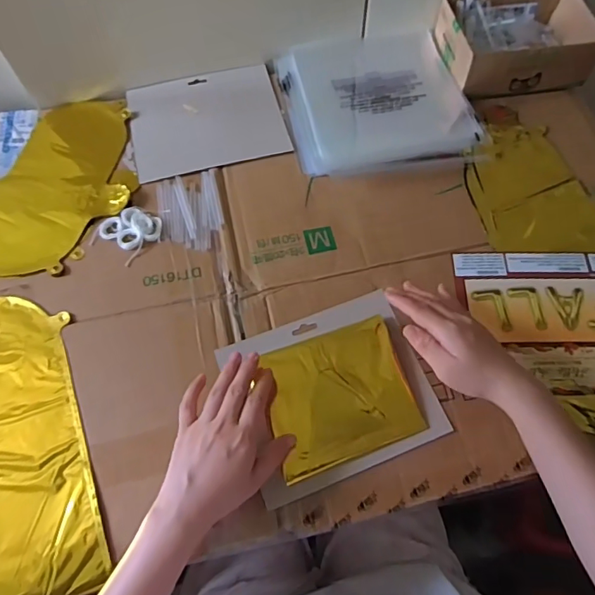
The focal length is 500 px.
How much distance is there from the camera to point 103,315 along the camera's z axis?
0.545 m

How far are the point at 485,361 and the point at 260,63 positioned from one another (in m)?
0.522

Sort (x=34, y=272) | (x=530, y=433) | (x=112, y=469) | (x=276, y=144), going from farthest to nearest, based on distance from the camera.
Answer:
(x=276, y=144) → (x=34, y=272) → (x=112, y=469) → (x=530, y=433)

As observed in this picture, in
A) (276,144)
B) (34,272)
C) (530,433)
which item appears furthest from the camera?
(276,144)

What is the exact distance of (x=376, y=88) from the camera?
2.187 ft

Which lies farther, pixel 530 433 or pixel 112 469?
pixel 112 469

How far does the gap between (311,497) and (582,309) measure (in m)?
0.356

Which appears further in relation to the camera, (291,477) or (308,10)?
(308,10)

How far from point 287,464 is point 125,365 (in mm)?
196

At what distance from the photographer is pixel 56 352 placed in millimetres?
531

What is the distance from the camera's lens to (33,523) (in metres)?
0.464

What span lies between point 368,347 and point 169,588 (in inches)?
10.89

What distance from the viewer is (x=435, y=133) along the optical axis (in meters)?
0.635

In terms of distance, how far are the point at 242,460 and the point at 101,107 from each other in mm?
518

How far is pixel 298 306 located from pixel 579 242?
34.5cm

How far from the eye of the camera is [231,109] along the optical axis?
665 millimetres

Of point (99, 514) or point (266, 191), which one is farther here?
point (266, 191)

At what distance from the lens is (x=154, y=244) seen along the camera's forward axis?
57.9 centimetres

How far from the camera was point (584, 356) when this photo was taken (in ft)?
1.707

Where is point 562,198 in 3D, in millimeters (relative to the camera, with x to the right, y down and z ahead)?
(330, -123, 606)

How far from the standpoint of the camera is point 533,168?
0.622m

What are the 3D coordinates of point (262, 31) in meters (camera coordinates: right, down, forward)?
(-0.048, -0.362, 0.674)

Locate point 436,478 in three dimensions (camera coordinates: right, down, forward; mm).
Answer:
(135, 175, 481)
